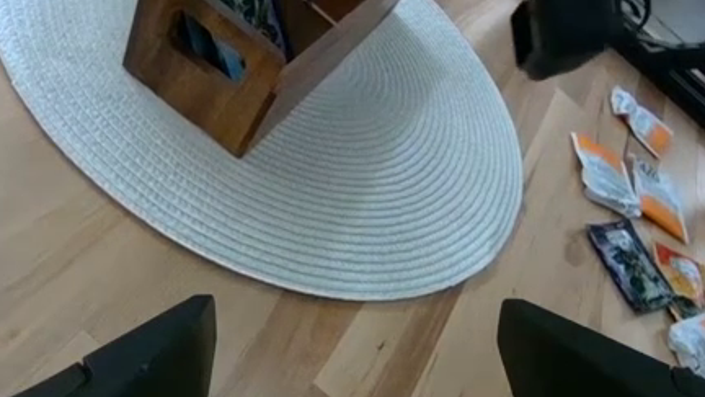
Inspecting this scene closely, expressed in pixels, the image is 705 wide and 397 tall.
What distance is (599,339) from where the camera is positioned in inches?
3.42

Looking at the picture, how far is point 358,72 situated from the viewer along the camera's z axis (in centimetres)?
38.2

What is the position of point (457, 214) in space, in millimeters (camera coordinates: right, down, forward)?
(68, 11, 348)

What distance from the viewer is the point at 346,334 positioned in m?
0.255

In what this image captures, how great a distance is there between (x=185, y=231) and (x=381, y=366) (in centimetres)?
11.4

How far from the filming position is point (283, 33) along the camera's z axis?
311 mm

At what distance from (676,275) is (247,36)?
396 millimetres

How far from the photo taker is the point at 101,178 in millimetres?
235

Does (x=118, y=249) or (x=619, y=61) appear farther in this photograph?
(x=619, y=61)

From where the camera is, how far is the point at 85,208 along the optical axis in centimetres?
22.4

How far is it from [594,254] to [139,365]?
15.71 inches

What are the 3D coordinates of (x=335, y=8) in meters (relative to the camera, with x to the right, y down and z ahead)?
(-0.013, -0.132, 0.380)

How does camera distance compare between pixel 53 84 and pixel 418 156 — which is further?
pixel 418 156

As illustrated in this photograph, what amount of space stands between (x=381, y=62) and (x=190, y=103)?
175 mm

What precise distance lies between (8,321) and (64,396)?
0.155 meters

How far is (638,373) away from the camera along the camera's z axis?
7.4 centimetres

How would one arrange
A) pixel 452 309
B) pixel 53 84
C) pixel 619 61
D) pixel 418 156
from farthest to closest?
pixel 619 61 → pixel 418 156 → pixel 452 309 → pixel 53 84

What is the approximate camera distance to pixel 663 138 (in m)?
0.605

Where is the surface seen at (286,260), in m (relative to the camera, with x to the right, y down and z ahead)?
(-0.033, 0.031, 0.260)

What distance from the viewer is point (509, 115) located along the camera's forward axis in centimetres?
46.3

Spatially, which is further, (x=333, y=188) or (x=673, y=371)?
(x=333, y=188)

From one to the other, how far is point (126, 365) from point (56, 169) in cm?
19.0

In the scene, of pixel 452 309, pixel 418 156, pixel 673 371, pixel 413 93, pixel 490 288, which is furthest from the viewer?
pixel 413 93
